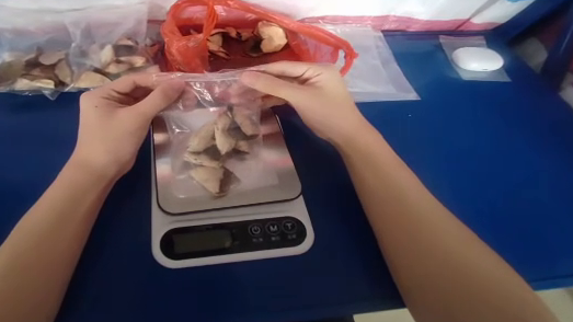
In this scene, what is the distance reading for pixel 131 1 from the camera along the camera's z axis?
34.9cm

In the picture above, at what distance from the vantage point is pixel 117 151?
263 millimetres

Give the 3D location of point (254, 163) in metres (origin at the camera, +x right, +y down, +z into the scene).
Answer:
(-0.029, 0.003, 0.339)

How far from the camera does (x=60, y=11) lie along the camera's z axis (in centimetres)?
33.1

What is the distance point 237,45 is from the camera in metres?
0.43

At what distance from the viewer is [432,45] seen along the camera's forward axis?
1.820ft

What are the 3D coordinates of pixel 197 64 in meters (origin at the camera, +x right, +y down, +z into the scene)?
(-0.086, -0.122, 0.321)

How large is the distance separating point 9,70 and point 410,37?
0.56m

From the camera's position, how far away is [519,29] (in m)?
0.54

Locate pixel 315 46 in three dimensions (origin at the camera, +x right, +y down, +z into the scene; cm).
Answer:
(4.1, -19.0, 42.8)

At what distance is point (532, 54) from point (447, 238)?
45.8 cm

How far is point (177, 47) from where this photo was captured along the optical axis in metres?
0.31

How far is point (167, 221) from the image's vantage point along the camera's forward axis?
0.31 metres

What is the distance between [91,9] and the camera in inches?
13.40
